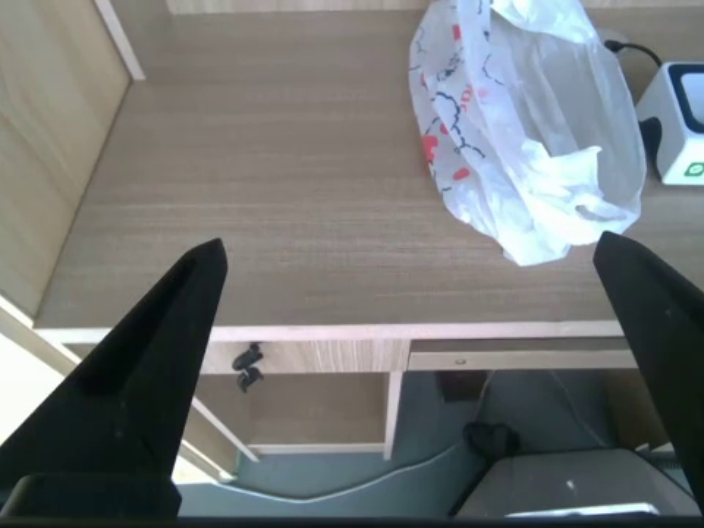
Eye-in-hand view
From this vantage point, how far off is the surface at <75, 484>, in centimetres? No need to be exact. Depth: 7 cm.
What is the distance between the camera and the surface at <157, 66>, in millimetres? 605 mm.
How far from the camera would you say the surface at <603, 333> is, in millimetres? Somewhere near 411 mm.
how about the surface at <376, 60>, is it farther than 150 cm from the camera no
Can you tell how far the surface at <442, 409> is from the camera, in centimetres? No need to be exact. About 107 cm.
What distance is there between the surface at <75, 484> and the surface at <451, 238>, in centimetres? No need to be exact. I'd say 41 cm.
